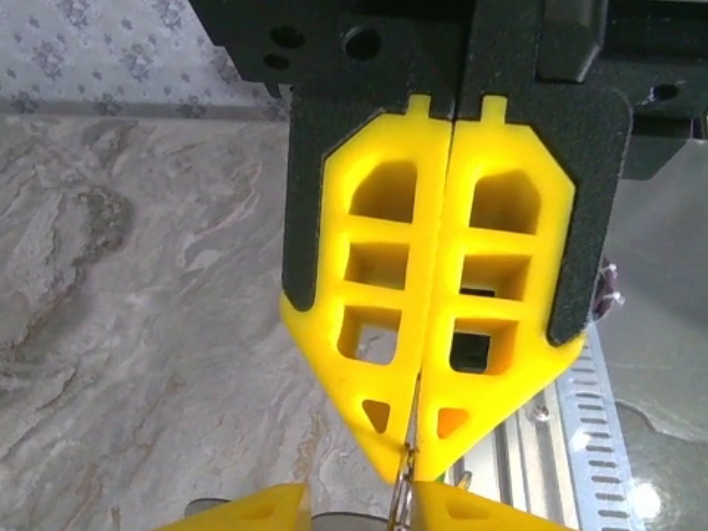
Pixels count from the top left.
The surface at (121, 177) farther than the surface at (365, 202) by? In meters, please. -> 0.510 metres.
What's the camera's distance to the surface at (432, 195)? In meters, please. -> 0.091 metres.
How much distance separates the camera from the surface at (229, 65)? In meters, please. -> 0.729 metres.
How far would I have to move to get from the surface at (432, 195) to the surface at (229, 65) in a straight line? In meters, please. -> 0.700 metres.
